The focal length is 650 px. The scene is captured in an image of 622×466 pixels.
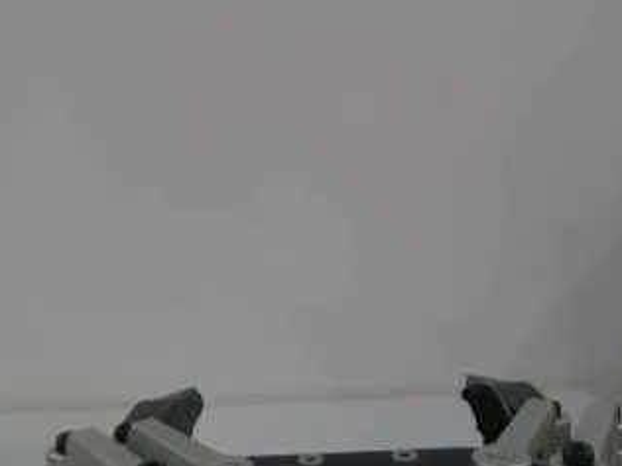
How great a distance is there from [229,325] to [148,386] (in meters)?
0.104

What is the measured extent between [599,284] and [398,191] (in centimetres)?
22.2

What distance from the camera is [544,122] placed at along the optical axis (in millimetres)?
626

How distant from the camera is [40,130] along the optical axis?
61.4cm

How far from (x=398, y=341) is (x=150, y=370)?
0.820 ft

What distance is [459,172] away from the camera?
0.629 m

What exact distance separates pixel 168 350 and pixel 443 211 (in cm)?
30.5

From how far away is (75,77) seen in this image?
1.999 feet

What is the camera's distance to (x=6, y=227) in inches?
24.54

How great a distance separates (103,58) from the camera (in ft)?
1.994

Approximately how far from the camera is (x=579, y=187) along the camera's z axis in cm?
63.4

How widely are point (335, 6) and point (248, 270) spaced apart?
26.2 cm

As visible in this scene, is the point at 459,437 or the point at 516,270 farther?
the point at 516,270

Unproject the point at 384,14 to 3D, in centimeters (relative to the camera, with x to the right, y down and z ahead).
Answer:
(6.8, -20.3, 61.0)

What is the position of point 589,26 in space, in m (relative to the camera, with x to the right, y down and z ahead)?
(0.262, -0.194, 0.616)

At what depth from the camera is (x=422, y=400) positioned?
63.6 cm

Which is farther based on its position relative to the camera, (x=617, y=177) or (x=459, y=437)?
(x=617, y=177)

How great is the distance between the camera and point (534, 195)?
0.634m

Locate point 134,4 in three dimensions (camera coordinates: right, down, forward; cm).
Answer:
(-16.4, -21.2, 60.3)

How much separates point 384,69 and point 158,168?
0.234 m
